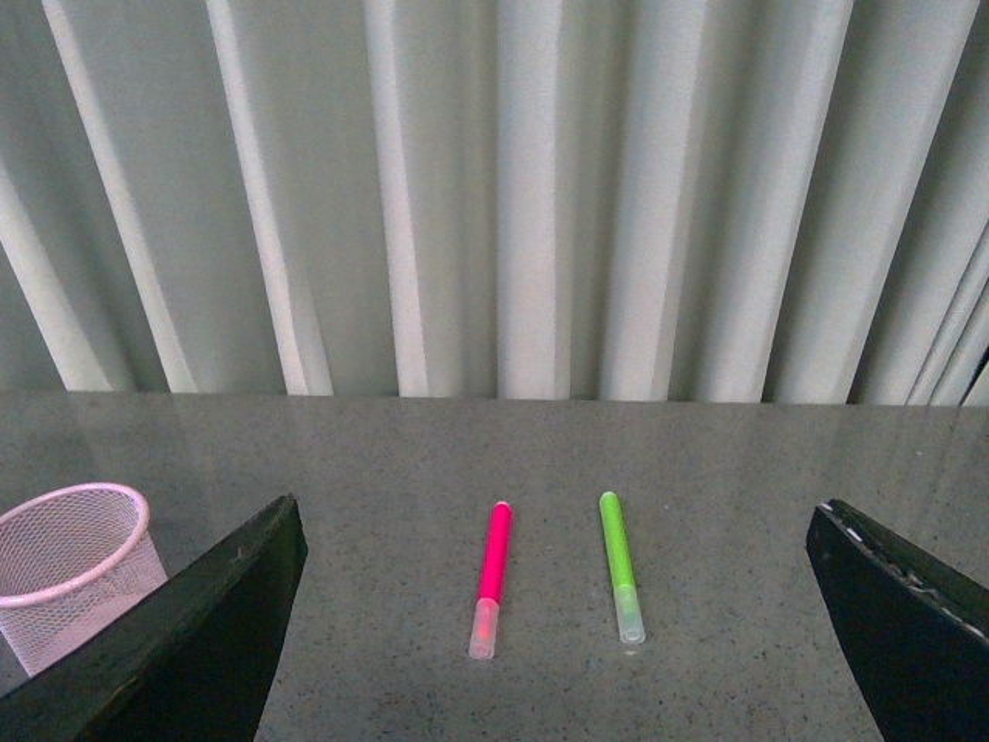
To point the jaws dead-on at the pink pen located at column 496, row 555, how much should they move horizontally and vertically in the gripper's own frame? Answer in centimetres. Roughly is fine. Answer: Left: 1 centimetre; down: 26 centimetres.
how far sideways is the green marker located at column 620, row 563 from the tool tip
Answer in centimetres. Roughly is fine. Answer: Right: 8 centimetres.
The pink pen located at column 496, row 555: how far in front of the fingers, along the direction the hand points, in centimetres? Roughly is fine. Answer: About 24 centimetres.
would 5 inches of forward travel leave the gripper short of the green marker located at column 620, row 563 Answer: Yes.
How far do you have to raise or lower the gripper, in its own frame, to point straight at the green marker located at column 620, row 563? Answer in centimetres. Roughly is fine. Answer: Down: 26 centimetres.
